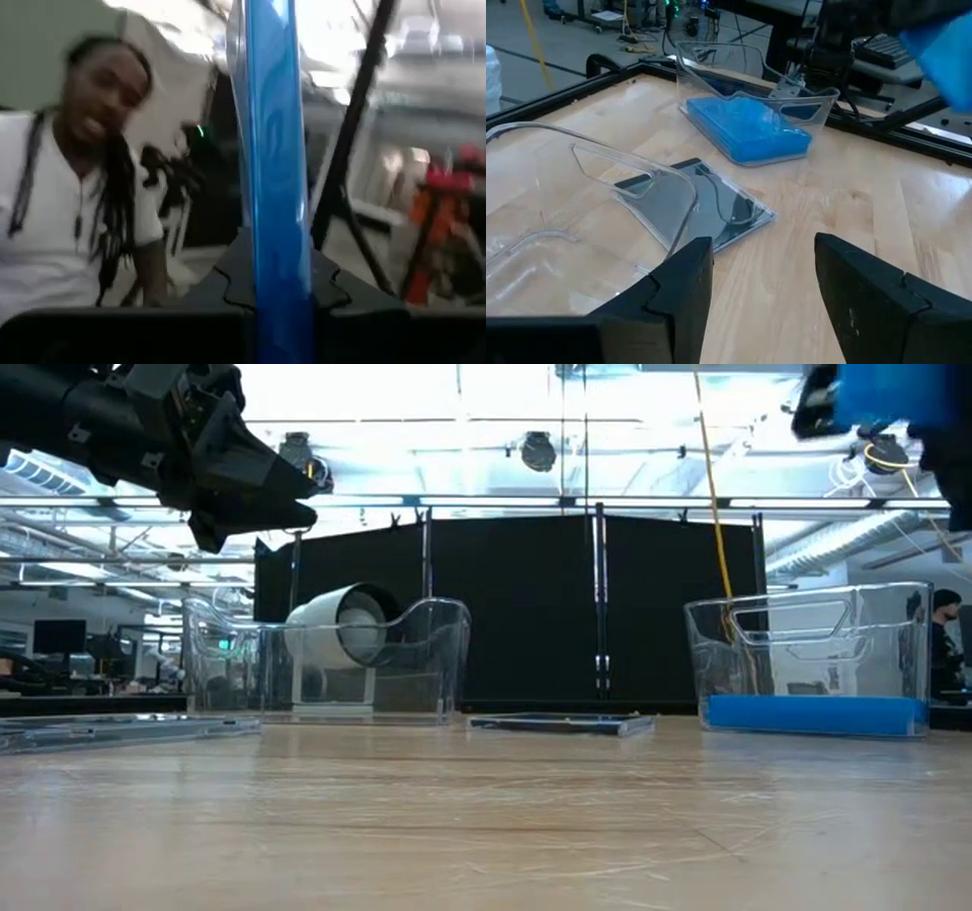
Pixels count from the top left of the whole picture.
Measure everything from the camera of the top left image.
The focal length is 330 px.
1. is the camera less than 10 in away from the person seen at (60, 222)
no
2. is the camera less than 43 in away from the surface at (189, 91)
no
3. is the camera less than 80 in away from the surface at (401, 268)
no
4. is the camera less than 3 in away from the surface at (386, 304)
yes
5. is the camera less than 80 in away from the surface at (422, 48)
no
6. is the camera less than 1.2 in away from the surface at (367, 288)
no
